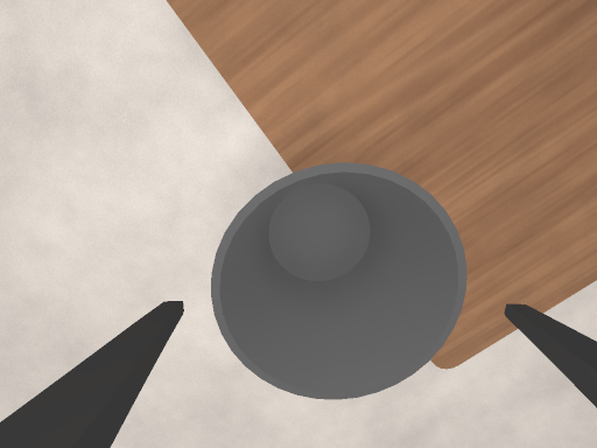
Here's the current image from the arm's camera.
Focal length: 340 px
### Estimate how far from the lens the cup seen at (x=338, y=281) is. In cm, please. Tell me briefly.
18.9 cm from the camera.

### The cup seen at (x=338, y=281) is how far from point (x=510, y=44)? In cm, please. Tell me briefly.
Around 14.9 cm, point to point.

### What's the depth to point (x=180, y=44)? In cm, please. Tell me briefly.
16.6 cm.

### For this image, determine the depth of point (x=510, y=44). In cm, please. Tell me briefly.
Maybe 16.9 cm.

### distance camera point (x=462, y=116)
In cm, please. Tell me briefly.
Estimated at 17.7 cm.

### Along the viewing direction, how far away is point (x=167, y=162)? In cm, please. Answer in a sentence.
I'd say 18.0 cm.

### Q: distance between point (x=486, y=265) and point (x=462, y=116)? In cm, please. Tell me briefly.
Around 8.8 cm.

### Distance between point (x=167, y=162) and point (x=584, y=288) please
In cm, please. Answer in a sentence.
I get 26.0 cm.

